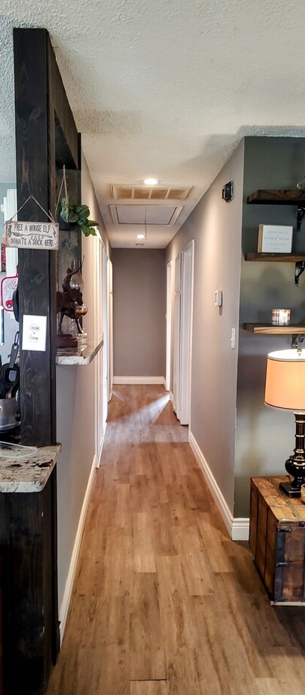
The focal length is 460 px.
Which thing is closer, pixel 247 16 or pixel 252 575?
pixel 247 16

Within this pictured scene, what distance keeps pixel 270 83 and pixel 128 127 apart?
766mm

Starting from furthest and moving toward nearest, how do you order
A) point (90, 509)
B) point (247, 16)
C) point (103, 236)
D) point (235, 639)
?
point (103, 236) > point (90, 509) > point (235, 639) > point (247, 16)

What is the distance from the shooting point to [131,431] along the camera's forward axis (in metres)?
4.96

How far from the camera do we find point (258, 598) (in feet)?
7.08

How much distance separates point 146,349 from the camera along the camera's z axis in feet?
24.9

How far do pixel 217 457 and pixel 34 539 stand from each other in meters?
1.90

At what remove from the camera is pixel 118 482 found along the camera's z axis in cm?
360

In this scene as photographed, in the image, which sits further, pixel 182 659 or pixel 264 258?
pixel 264 258

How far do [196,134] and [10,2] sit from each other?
1291mm

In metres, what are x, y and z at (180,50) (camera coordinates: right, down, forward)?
(0.10, -1.06, 1.71)

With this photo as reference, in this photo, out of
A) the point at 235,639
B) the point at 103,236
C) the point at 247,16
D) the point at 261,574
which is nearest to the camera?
the point at 247,16

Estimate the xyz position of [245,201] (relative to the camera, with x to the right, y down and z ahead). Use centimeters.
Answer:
(51, -79, 257)

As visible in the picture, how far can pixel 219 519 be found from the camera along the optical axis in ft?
9.72

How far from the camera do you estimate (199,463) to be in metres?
3.98

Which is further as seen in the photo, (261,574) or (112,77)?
(261,574)

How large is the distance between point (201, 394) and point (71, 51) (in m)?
2.76

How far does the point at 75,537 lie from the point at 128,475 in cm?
133

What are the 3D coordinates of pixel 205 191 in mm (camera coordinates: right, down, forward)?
(414, -1222, 3707)

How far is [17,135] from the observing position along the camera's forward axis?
155 centimetres

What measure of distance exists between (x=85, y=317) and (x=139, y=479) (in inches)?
58.8

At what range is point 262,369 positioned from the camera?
2647 millimetres

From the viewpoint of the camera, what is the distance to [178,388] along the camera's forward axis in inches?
212
